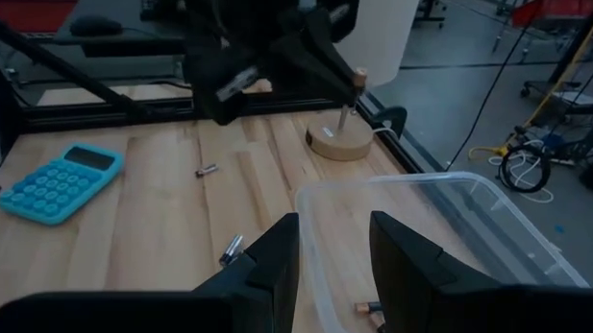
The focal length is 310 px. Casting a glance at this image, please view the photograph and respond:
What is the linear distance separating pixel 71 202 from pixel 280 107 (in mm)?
455

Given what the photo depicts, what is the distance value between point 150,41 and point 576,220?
228.6 cm

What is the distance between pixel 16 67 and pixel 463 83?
382.1cm

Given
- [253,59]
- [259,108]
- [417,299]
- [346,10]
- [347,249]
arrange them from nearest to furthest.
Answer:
[417,299] < [253,59] < [346,10] < [347,249] < [259,108]

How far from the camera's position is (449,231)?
0.51 m

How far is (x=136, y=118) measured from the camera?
26.06 inches

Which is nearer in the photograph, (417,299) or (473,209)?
(417,299)

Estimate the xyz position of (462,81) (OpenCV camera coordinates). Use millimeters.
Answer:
(1697, -874, 3181)

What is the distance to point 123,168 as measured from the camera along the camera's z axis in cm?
56.1

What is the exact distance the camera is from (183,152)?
2.005ft

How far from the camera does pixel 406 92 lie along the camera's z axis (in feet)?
9.45

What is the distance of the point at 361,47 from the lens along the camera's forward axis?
1.642 ft

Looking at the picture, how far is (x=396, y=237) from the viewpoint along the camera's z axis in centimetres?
8.2

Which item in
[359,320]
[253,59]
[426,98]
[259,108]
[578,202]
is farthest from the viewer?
[426,98]

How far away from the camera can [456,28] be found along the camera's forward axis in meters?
4.46

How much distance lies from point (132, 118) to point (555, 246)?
6.579ft

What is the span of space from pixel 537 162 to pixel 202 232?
2344mm

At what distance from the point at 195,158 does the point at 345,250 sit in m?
0.33

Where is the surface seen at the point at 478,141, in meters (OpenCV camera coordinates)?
(1.367, -0.188, 2.339)

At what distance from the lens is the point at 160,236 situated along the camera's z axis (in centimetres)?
45.9

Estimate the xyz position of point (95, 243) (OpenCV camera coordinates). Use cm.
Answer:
(-28.5, 10.9, 44.1)

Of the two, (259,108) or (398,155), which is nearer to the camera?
(398,155)

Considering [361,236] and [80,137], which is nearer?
[361,236]
